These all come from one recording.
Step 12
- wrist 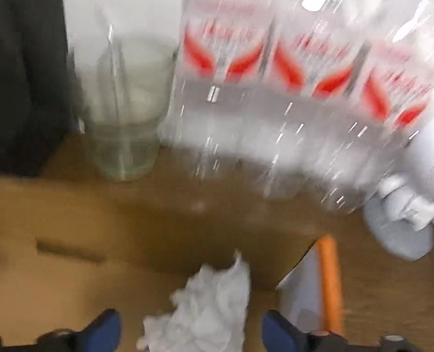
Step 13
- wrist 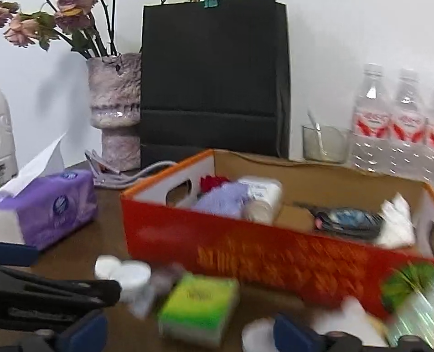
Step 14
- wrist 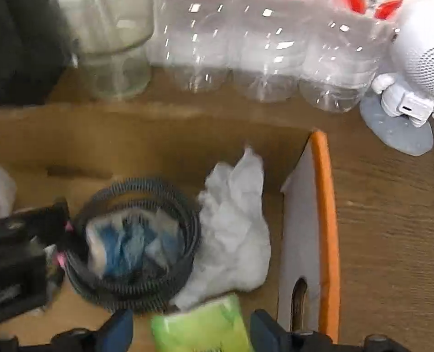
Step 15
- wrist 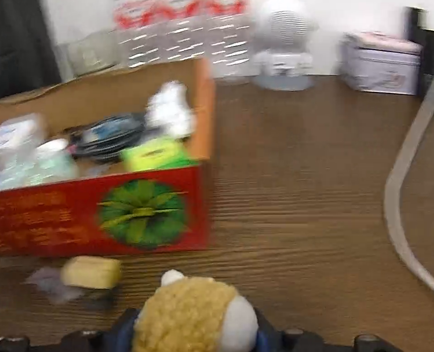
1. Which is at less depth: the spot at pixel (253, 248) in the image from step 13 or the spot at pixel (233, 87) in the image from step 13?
spot at pixel (253, 248) in the image from step 13
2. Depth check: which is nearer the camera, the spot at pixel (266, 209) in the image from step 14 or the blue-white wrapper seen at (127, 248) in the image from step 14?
blue-white wrapper seen at (127, 248) in the image from step 14
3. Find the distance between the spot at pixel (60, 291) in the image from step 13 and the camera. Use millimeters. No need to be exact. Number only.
155
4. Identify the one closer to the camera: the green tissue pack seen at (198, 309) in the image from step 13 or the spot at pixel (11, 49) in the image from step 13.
green tissue pack seen at (198, 309) in the image from step 13
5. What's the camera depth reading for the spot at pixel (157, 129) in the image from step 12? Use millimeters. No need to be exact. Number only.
281
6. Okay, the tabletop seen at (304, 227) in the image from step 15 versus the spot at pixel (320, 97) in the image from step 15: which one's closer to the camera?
tabletop seen at (304, 227) in the image from step 15
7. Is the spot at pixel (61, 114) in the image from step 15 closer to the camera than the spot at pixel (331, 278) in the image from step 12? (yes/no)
no
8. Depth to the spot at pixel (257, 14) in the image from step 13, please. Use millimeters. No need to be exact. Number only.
481
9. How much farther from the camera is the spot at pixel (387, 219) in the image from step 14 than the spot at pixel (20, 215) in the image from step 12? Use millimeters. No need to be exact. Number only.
36
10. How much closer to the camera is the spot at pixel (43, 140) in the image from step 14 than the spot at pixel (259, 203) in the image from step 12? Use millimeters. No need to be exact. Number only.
73
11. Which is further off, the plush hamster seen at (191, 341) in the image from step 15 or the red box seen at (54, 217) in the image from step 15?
red box
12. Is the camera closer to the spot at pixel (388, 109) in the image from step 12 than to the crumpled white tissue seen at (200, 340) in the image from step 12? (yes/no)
no
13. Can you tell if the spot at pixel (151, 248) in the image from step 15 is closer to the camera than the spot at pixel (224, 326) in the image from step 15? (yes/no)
no
